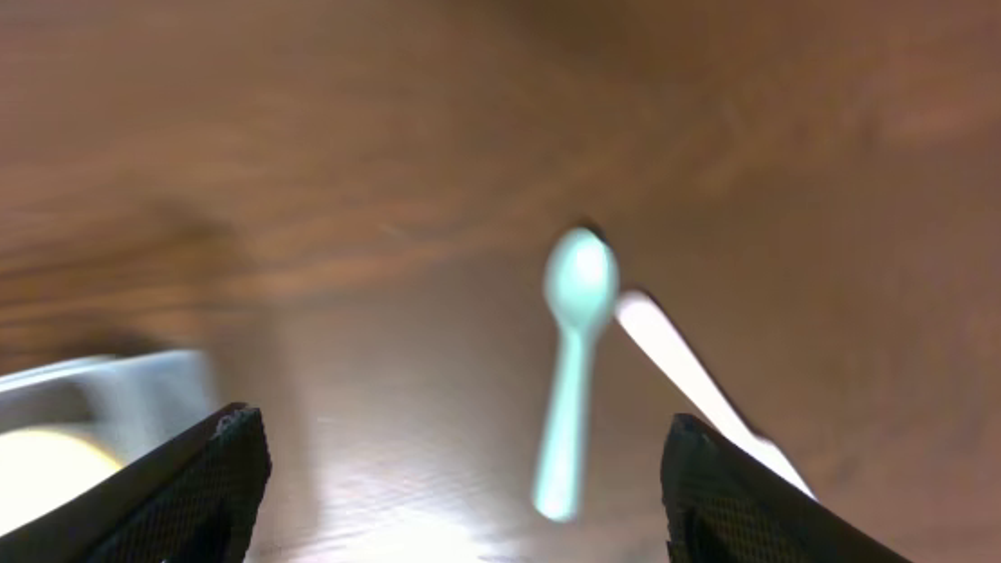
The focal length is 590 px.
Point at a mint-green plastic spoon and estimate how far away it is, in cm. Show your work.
Position in the image: (583, 266)
Opposite edges: (569, 521), (584, 229)
Size in the image = √((584 - 569)² + (521 - 229)²) = 292 px
Actual size ≈ 16.5 cm
Depth = focal length · actual size / size in the image = 590 · 16.5 / 292 = 33.3 cm
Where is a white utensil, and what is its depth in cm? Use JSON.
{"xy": [644, 320], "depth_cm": 32.1}
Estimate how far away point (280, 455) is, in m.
0.34
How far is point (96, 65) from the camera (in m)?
0.34
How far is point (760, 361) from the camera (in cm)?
32.5
